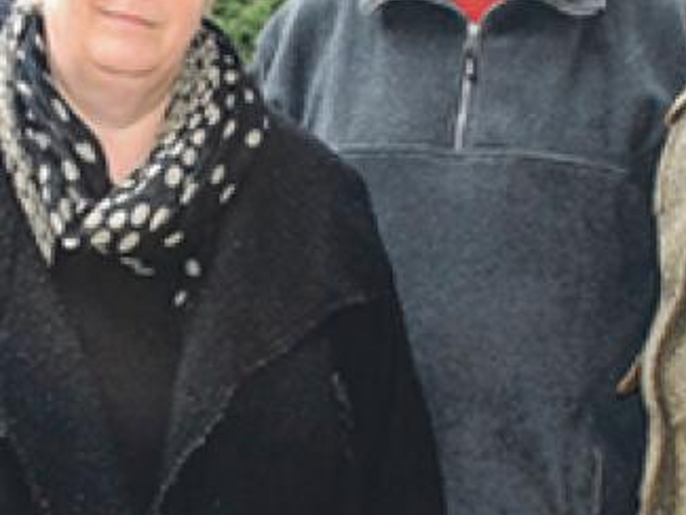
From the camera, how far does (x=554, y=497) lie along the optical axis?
2.63m

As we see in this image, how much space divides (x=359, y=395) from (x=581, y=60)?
32.1 inches

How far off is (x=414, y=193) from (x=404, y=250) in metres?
0.10

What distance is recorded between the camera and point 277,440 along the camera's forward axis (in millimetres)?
2071

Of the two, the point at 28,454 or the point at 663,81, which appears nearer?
the point at 28,454

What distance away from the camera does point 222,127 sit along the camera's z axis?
215 centimetres

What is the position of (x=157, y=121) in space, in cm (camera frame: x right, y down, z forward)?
(-28, -20, 222)

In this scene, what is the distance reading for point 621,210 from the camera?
8.56ft

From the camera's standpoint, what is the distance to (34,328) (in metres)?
1.99

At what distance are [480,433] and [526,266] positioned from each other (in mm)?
295

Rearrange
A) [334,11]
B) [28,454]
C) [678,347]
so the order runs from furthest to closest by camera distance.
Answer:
[334,11]
[678,347]
[28,454]

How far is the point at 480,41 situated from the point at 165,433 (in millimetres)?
1002

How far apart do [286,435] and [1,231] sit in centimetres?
48

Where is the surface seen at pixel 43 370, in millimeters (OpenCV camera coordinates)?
(-396, 151, 1970)

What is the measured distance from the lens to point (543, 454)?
2617mm

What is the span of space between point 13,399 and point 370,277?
1.79 ft

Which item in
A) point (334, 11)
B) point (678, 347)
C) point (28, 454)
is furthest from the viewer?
point (334, 11)

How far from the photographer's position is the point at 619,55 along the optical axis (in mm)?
2671

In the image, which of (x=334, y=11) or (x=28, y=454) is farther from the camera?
(x=334, y=11)

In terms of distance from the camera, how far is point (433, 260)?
262 cm

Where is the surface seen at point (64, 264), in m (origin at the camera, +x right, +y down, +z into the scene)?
(-0.38, 0.01, 2.05)

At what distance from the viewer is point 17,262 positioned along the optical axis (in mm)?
2017

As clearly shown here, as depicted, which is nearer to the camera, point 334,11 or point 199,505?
point 199,505
